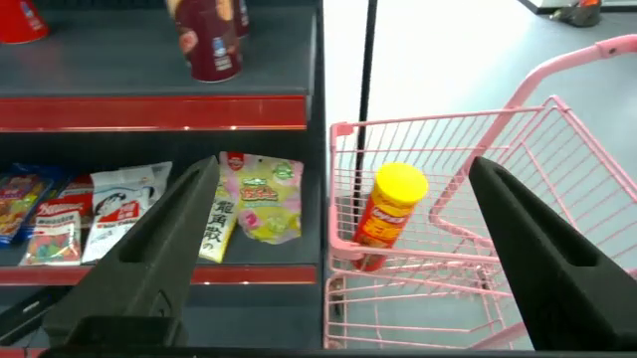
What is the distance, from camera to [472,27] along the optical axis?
2597 mm

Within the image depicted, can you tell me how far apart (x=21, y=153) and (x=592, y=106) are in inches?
106.25

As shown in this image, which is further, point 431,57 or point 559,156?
point 431,57

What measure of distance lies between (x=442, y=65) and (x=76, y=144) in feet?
7.213

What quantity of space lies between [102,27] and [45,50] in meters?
0.098

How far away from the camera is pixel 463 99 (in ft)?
6.622

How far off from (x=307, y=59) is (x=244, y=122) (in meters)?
0.125

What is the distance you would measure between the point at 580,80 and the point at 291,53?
2496 mm

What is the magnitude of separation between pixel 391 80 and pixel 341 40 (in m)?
0.545

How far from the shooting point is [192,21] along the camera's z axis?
340 mm

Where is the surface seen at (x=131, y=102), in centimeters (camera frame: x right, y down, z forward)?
(-22.0, -9.3, 38.5)

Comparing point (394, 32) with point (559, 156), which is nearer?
point (559, 156)

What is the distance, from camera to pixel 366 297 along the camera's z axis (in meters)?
1.126

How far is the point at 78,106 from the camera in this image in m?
0.388

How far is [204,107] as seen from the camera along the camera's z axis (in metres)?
0.384

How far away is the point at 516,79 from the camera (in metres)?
2.154

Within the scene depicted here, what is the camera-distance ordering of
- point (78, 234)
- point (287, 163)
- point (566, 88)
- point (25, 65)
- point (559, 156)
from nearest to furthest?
point (25, 65) → point (287, 163) → point (78, 234) → point (559, 156) → point (566, 88)

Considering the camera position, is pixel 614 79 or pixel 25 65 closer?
pixel 25 65

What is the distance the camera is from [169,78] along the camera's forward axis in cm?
40.5

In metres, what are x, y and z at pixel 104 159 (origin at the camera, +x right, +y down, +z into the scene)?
(-0.569, -0.058, 0.868)

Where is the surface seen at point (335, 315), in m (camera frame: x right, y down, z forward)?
(0.060, 0.437, 1.058)

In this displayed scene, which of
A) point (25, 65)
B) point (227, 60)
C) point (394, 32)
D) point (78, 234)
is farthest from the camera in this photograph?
point (394, 32)

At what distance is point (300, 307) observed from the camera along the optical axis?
3.338 feet
